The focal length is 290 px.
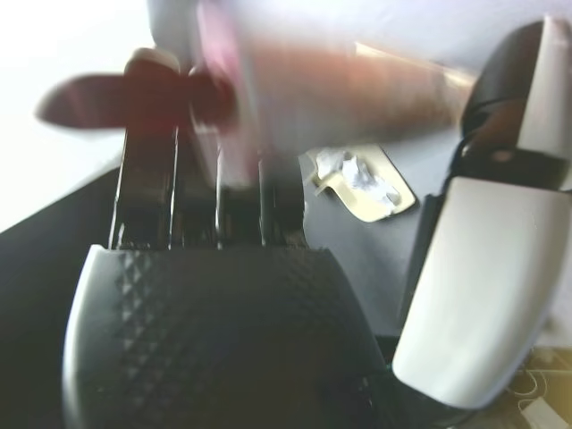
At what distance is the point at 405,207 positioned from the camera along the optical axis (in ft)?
1.140

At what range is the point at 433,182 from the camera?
0.295 m

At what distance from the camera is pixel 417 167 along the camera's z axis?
30.0cm

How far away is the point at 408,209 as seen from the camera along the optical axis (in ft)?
1.135
